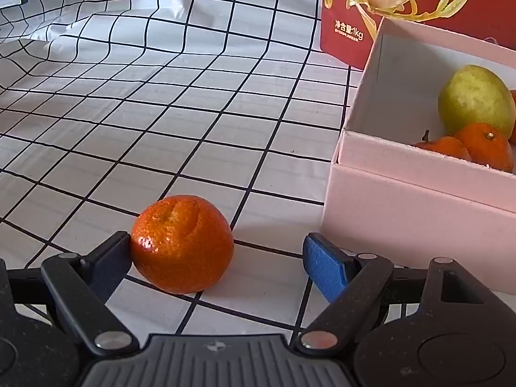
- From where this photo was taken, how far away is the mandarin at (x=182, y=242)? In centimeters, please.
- Roughly 12.2 centimeters.
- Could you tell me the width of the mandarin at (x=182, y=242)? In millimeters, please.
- Roughly 40 millimeters.
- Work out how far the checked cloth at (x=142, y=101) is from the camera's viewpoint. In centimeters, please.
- Roughly 30.5 centimeters.
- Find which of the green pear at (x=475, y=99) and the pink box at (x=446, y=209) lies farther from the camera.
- The green pear.
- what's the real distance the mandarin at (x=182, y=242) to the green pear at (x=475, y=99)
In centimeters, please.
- Roughly 20.6 centimeters.
